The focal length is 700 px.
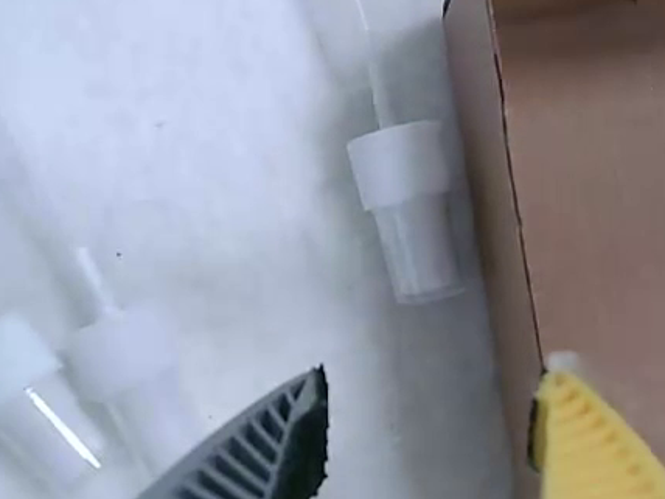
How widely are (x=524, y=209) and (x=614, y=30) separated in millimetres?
54

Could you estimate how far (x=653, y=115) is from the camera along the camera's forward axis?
0.184 metres

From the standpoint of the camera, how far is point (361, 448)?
0.180 m

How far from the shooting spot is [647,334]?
0.595ft

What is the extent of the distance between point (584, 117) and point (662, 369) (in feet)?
0.230

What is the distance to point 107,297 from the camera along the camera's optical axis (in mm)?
179

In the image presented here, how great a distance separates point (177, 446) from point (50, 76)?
0.098 meters

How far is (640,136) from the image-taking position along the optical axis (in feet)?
0.604

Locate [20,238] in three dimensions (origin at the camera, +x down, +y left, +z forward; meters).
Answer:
(-0.003, 0.078, 0.182)

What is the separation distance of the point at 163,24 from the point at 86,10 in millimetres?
19

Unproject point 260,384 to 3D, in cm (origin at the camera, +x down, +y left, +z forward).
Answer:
(3.5, 1.9, 18.1)

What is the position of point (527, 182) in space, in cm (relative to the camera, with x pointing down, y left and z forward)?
(-1.8, -5.1, 18.3)

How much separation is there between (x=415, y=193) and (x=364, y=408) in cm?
5.7

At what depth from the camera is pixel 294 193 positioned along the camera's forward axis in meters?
0.183

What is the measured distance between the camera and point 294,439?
109mm

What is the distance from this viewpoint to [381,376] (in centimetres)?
18.1

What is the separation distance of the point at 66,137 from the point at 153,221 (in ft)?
0.098

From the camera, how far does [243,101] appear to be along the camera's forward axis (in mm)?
185
